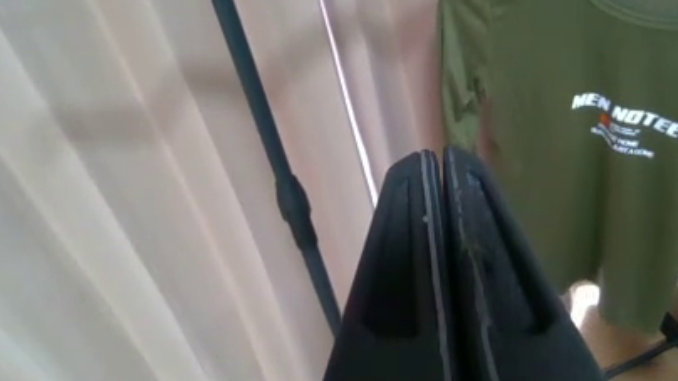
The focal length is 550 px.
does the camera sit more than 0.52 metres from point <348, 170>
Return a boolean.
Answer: true
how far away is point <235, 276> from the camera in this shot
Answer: 1.037 metres
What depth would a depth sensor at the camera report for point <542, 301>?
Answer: 0.087 metres
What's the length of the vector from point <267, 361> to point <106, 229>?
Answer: 0.487 metres
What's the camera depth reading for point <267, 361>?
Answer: 1.200 metres
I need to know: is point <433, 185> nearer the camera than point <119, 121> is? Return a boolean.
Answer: true
